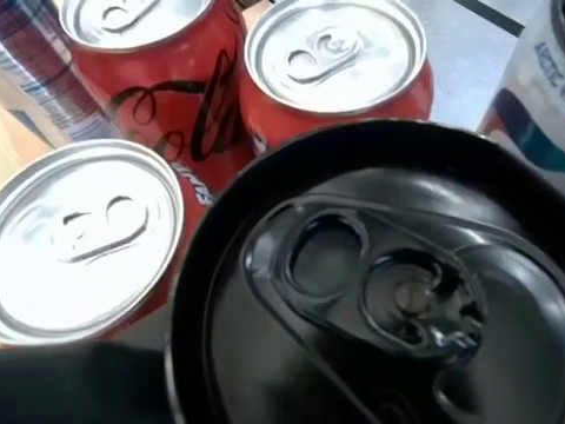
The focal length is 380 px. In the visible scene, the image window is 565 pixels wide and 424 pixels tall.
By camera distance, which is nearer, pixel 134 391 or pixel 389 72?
pixel 134 391

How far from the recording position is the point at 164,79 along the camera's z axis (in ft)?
0.441

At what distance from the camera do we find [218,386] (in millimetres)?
66

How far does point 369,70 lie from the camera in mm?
111

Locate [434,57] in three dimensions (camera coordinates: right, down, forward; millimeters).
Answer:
(575, -584, 1391)

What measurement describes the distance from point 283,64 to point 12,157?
31.2 centimetres

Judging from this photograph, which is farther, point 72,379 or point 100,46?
point 100,46

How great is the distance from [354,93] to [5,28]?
0.158 meters

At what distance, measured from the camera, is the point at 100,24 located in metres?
0.132

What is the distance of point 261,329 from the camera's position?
0.214 feet

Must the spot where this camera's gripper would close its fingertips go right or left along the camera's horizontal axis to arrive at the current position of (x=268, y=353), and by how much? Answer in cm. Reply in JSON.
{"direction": "left", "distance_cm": 2.3}

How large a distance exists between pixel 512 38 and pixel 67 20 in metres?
1.672

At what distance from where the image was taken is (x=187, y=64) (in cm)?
13.3

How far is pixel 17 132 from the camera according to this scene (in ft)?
1.149

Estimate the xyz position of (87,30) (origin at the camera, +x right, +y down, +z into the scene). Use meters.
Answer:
(-0.064, -0.060, 0.131)

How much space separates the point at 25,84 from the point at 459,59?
1500 mm

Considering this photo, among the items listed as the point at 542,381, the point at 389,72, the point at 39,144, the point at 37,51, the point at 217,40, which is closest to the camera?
the point at 542,381

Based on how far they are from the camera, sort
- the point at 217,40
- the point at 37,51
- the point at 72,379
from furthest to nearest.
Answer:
the point at 37,51 → the point at 217,40 → the point at 72,379

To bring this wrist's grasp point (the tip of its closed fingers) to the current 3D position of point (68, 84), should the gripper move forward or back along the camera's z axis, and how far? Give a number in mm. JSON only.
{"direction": "forward", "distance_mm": 99}

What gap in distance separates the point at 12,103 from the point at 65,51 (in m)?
0.040

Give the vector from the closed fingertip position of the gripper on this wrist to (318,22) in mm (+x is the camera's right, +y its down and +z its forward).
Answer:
(-9, -79, 14)

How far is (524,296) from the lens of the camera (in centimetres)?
6.0

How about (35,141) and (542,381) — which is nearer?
(542,381)

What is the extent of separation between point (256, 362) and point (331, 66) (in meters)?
0.086

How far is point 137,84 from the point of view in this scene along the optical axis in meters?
0.135

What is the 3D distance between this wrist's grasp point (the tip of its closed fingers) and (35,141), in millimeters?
336

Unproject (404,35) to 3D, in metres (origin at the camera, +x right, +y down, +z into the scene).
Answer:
(0.037, -0.054, 0.113)
